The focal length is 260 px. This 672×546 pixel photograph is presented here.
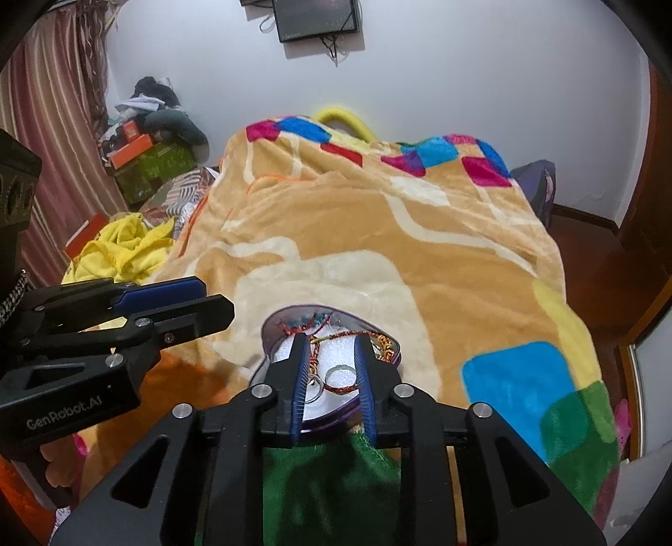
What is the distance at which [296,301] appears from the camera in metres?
0.238

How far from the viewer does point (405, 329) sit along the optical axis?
0.197 metres

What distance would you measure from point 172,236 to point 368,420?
0.674m

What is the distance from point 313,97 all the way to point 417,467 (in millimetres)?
1482

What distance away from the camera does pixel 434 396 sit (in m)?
0.154

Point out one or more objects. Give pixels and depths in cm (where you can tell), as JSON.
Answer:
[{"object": "purple heart-shaped jewelry tin", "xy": [336, 355], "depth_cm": 17.3}, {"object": "crumpled yellow cloth", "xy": [122, 248], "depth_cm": 49.2}, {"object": "dark wooden floor", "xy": [588, 261]}, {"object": "orange fleece blanket", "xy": [420, 261], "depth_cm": 24.4}, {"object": "dark wall-mounted screen", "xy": [317, 18]}]

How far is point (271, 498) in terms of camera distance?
0.376 ft

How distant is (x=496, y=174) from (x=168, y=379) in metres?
0.687

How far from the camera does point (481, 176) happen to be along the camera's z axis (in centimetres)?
49.1

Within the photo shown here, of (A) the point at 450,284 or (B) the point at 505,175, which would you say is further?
(B) the point at 505,175

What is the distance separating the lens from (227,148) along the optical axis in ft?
2.016

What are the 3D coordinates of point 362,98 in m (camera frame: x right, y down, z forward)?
(0.178, -0.915, 1.085)

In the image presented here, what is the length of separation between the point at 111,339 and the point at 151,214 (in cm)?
109.2

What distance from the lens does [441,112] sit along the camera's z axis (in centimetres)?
102.6

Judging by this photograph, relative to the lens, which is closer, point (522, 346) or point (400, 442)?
point (400, 442)

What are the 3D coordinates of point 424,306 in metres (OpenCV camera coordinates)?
(0.083, 0.024, 0.209)

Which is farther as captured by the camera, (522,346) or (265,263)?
(265,263)

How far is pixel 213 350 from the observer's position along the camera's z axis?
20.5cm
